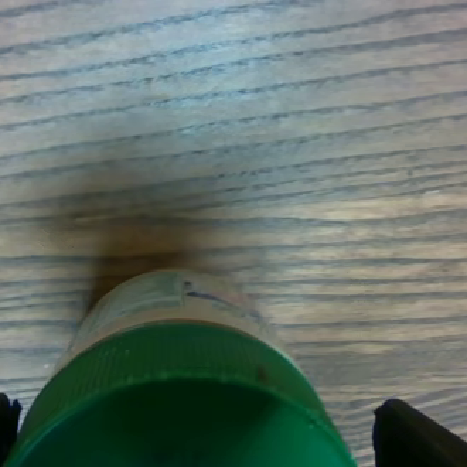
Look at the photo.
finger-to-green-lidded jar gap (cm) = 3
